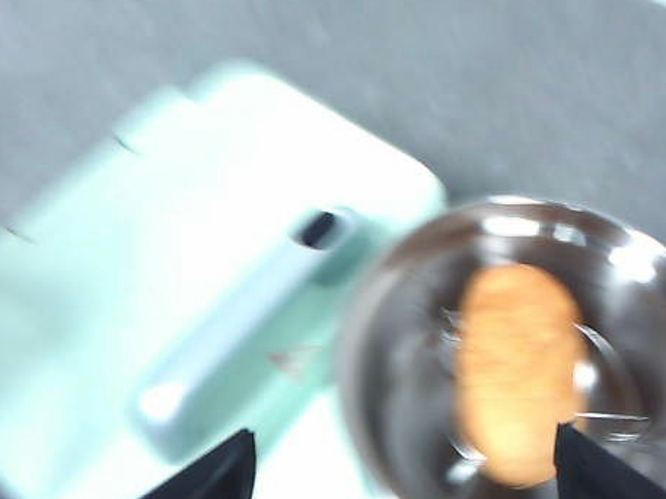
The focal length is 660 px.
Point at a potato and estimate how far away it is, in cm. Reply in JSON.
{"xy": [519, 352], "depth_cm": 25.9}
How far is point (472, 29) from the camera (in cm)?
54.9
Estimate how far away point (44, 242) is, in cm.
34.7
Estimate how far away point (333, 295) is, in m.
0.33
